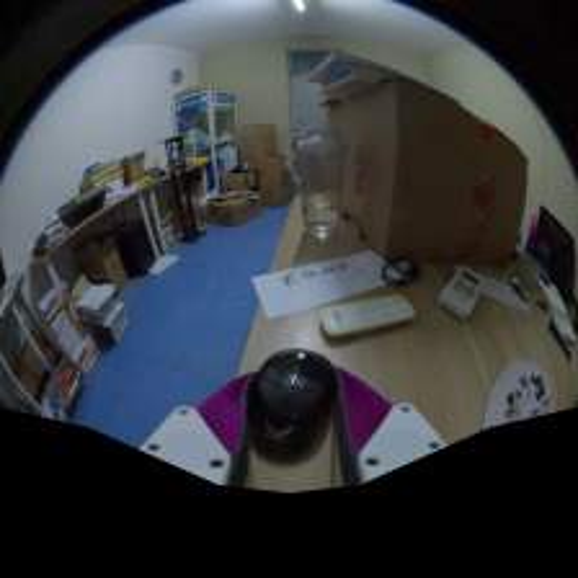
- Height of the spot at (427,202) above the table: 11.7 cm
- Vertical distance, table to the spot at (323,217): 4.0 cm
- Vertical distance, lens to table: 19.5 cm
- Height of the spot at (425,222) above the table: 8.1 cm
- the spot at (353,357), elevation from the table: 0.0 cm
